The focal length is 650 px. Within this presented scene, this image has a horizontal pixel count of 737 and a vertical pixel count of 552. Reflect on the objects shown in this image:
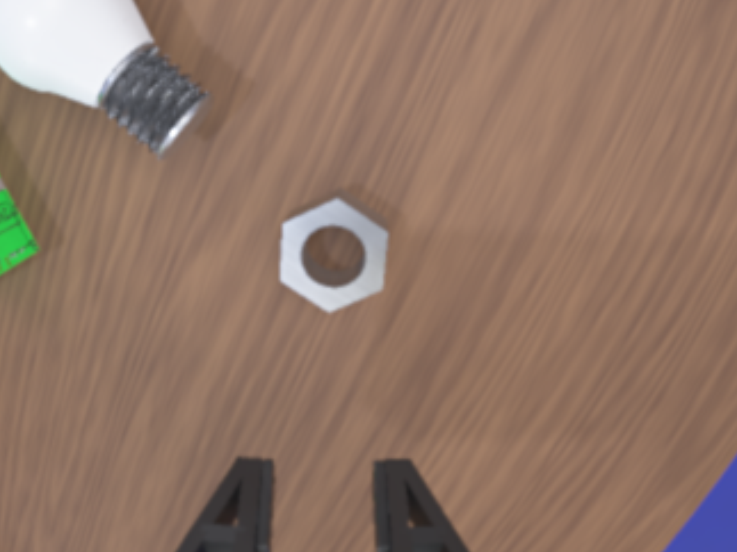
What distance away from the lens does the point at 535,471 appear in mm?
246

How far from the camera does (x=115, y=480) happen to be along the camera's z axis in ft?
0.827

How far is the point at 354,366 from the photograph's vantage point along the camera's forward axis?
0.230 metres

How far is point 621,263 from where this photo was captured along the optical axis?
216 millimetres

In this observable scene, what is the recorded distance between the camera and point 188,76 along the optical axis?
176 millimetres

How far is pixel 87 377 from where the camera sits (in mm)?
235

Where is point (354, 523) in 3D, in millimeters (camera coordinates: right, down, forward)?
(-5, 103, 255)

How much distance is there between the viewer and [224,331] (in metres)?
0.227

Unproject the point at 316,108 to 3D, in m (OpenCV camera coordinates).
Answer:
(-0.017, -0.053, 0.200)

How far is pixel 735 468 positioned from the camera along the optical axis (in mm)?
1061

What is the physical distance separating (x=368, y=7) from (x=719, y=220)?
14.5 cm

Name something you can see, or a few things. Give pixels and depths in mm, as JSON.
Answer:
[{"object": "nut", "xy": [318, 277], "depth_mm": 207}, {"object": "bulb", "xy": [90, 42], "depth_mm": 156}]
